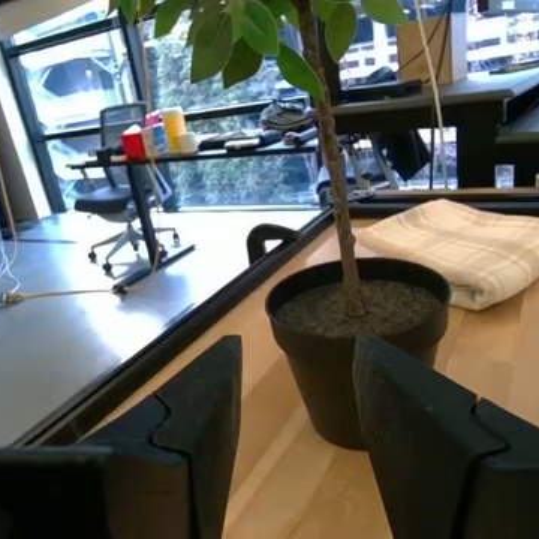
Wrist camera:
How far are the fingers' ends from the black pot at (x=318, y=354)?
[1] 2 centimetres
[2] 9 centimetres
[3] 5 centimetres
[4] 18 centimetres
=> 4
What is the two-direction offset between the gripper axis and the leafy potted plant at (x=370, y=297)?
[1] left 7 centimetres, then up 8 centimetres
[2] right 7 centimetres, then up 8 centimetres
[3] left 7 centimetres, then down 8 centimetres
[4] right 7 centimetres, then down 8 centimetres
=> 4
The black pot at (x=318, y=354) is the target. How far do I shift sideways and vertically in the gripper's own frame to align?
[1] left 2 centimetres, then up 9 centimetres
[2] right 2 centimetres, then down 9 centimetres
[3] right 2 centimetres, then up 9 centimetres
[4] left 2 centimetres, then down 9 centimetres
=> 2
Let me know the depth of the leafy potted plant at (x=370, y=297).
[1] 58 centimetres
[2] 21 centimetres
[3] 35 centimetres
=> 3
